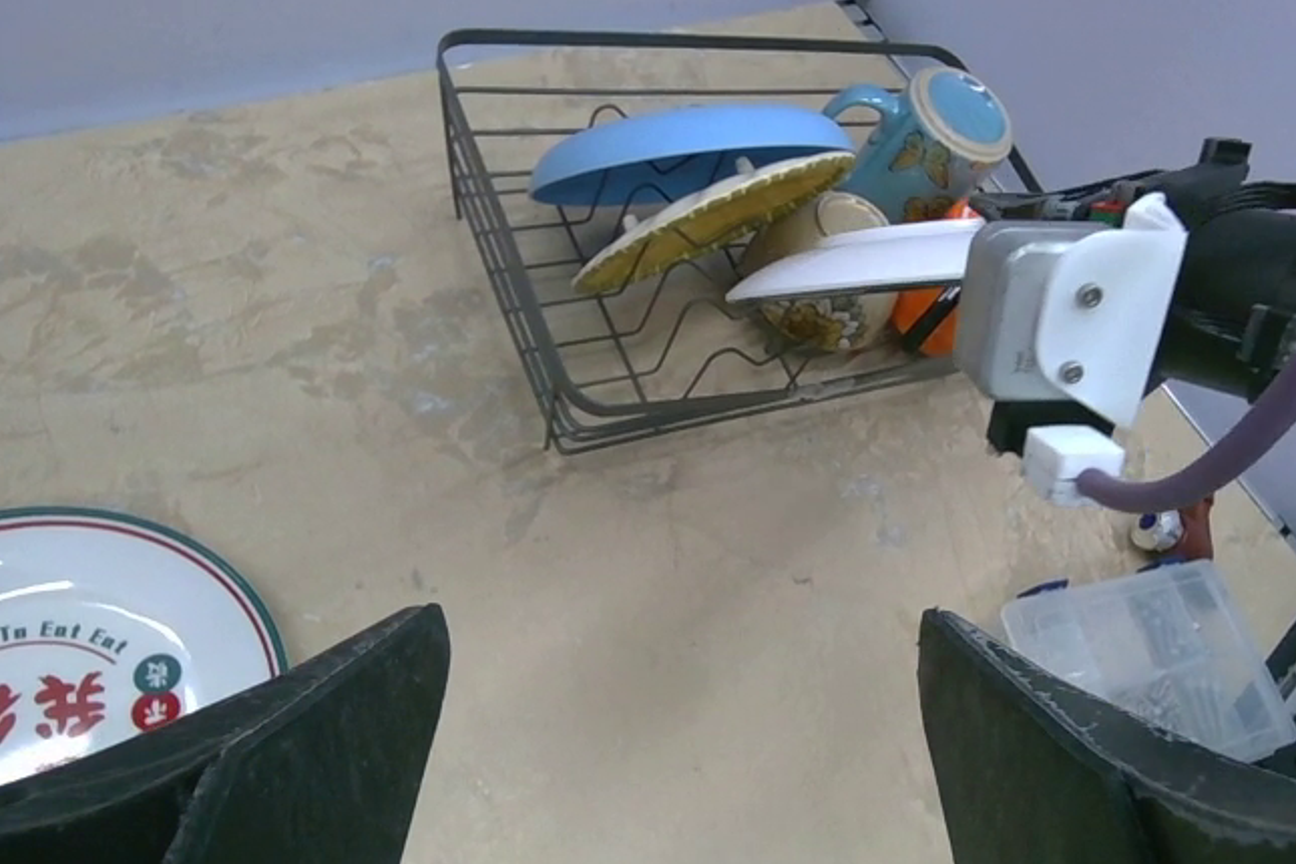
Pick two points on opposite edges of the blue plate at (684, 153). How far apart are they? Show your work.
Actual size ~ 17.2 cm
Opposite edges: (533, 176), (840, 128)
Size in the image = sqrt((840 - 533)**2 + (176 - 128)**2) = 311 px
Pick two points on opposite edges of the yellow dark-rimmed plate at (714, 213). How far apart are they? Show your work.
Actual size ~ 16.5 cm
Opposite edges: (574, 282), (849, 154)
Size in the image = sqrt((849 - 574)**2 + (282 - 154)**2) = 303 px
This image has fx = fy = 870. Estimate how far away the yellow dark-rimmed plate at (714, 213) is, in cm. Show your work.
Distance from the camera = focal length * actual size / size in the image = 870 * 16.5 / 303 = 47.4 cm
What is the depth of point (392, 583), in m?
0.450
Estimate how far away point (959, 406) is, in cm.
66.3
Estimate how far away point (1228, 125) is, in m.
0.697
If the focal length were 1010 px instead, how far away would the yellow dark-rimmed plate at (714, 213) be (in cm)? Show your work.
Distance from the camera = focal length * actual size / size in the image = 1010 * 16.5 / 303 = 55.0 cm
